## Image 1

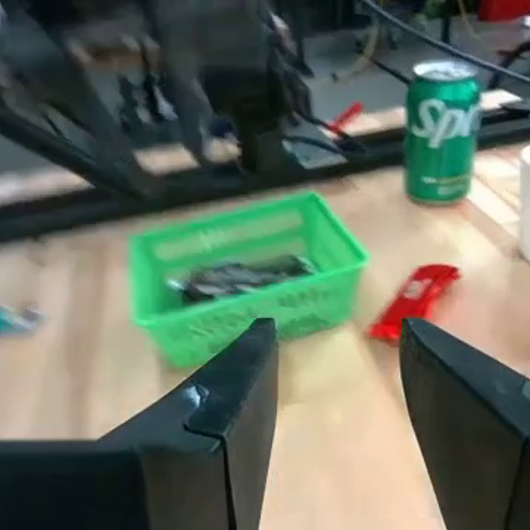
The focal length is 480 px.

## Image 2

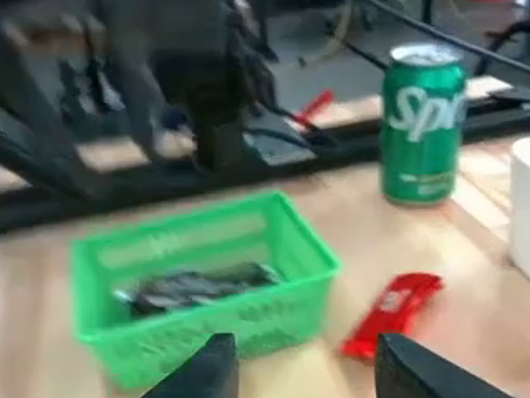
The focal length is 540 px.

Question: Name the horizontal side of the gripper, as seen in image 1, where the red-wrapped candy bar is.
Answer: Right.

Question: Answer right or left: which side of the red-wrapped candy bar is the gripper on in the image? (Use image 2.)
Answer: Left.

